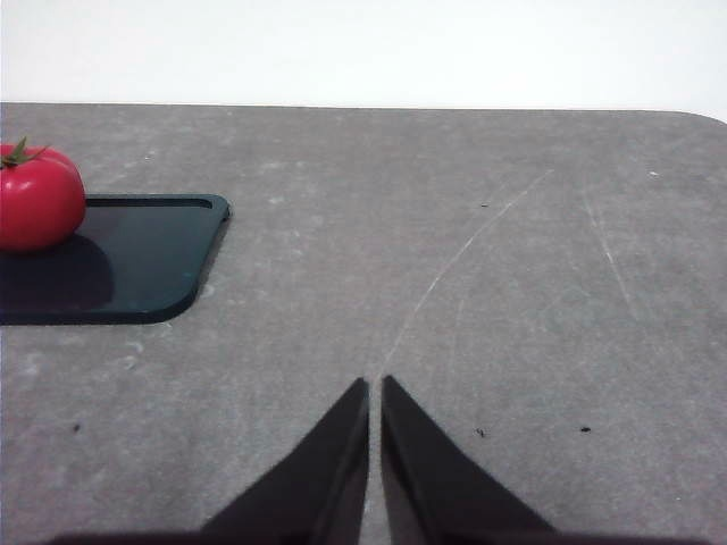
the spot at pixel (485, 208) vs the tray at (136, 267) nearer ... the tray at (136, 267)
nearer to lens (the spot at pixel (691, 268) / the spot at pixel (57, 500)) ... the spot at pixel (57, 500)
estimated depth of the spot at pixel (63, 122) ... 60.7 cm
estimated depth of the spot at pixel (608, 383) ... 28.3 cm
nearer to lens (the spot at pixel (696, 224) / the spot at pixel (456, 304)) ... the spot at pixel (456, 304)
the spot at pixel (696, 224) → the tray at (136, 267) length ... 44.9 cm
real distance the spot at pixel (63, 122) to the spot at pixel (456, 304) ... 53.7 cm
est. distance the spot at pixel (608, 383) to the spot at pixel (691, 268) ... 15.8 cm
